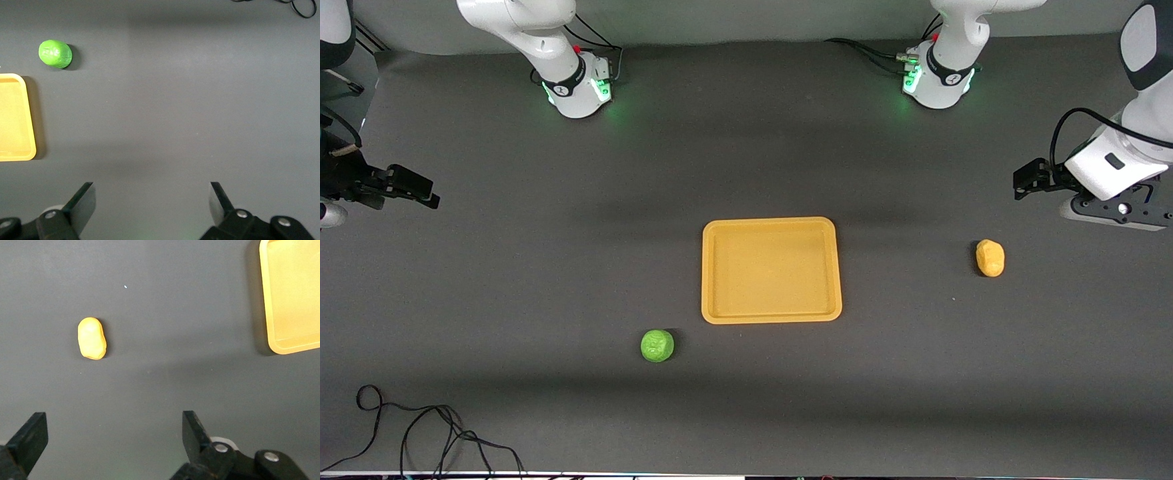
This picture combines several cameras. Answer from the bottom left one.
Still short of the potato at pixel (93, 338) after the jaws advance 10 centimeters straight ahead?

Yes.

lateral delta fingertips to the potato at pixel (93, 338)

My estimate is 6.7 centimeters left.

